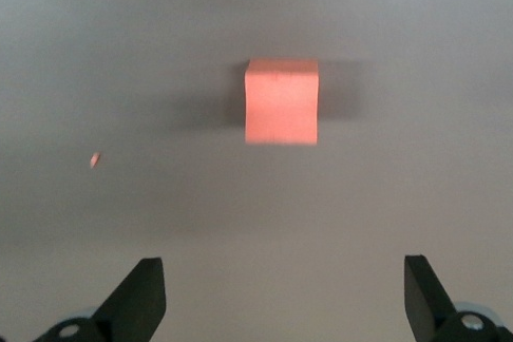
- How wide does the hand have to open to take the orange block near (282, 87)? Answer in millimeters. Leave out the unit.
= 59
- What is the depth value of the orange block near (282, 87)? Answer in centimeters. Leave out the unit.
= 33.6
